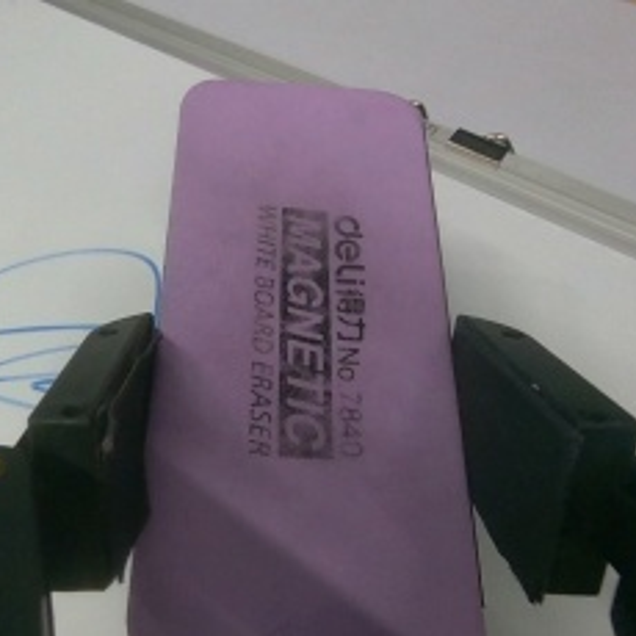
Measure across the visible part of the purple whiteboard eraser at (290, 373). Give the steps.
True size ≈ 4.6 cm
Edge pixels: (156, 373), (452, 373)
Size in pixels = 452 − 156 = 296 px
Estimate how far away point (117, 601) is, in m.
0.138
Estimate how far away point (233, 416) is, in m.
0.090
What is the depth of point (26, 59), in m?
0.256
